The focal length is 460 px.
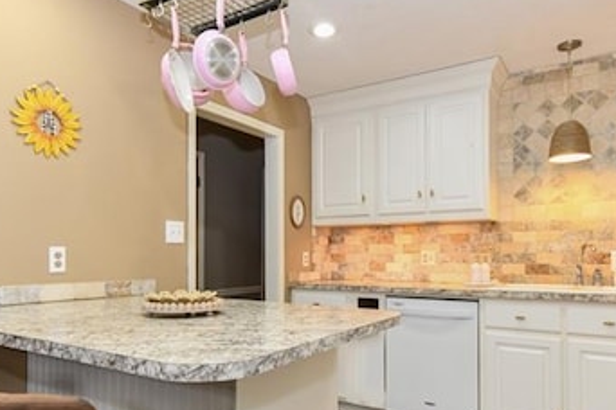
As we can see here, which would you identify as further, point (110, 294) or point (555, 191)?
point (555, 191)

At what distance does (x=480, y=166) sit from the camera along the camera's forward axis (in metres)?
3.15

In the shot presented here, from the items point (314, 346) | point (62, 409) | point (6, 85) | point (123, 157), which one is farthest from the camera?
point (123, 157)

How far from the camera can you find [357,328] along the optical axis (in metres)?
1.21

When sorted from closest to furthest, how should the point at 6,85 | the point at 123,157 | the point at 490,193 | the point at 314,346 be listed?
the point at 314,346
the point at 6,85
the point at 123,157
the point at 490,193

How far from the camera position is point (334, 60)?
3.17 m

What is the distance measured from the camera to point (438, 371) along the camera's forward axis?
283cm

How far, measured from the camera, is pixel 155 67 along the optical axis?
2585 millimetres

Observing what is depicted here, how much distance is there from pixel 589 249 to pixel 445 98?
1.42 meters

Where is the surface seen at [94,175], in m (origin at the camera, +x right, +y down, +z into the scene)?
(-1.02, -0.13, 2.26)

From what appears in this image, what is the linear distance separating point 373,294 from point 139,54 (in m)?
2.01

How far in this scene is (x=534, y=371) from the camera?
2559 millimetres

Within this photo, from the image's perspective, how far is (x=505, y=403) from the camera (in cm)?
262

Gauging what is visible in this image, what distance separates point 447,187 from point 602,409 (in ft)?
5.33

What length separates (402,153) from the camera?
3482mm

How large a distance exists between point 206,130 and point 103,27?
6.43 ft

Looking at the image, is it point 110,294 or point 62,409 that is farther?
point 110,294

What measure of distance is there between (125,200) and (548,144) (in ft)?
9.16

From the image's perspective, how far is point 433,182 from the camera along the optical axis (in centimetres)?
333

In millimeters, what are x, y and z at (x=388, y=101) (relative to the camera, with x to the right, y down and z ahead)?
(615, -768, 3582)

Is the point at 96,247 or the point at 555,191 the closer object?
the point at 96,247

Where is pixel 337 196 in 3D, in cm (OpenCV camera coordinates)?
(25, -5, 378)

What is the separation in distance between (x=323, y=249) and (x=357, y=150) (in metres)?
0.93
